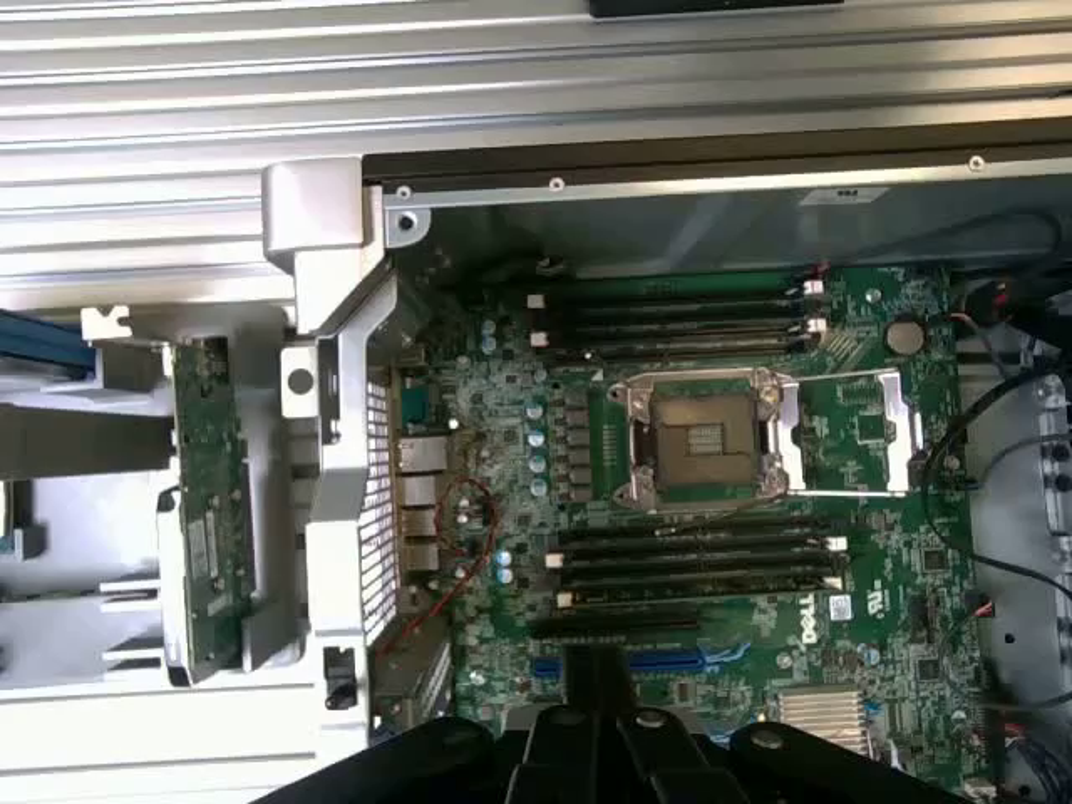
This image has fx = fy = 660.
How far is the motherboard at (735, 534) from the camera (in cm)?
35.7
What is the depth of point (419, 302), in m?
0.281
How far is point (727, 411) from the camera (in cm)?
35.9
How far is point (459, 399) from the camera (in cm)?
36.2
